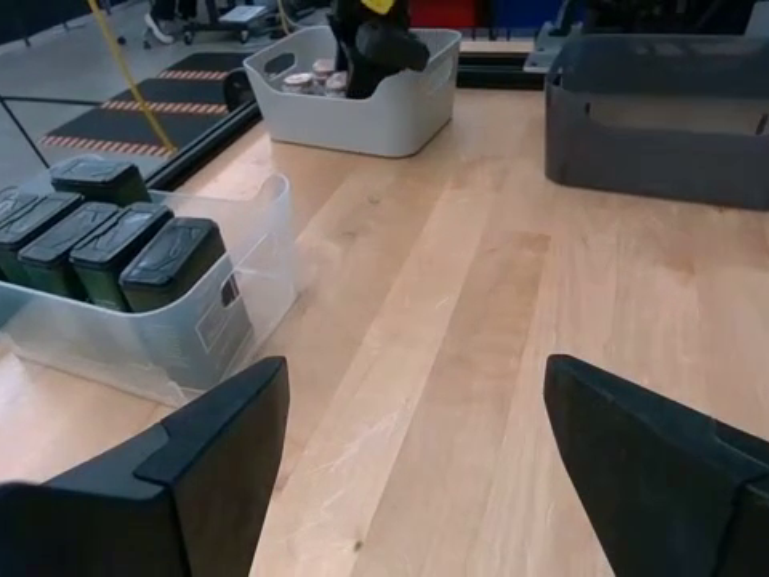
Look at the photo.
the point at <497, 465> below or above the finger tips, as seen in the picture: Below.
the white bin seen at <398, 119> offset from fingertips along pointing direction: 0.396 m.
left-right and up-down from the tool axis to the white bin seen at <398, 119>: Right 0.020 m, up 0.044 m.
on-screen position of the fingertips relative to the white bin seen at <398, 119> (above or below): Below.
